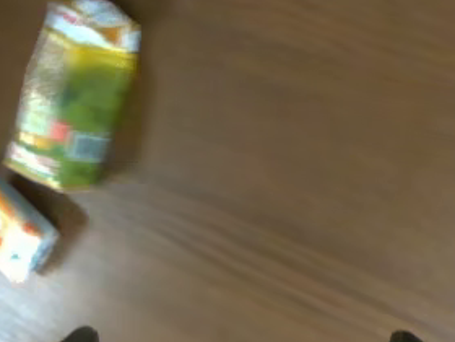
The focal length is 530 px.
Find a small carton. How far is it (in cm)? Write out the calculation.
Location: (85, 57)
Endpoints: (42, 183), (105, 0)
Size in pixels = sqrt((105 - 42)^2 + (183 - 0)^2) = 194 px
True size ≈ 13.9 cm
Distance = focal length * true size / size in pixels = 530 * 13.9 / 194 = 38.0 cm
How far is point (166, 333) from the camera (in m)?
0.40
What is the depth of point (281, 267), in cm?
36.4
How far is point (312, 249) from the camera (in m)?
0.36
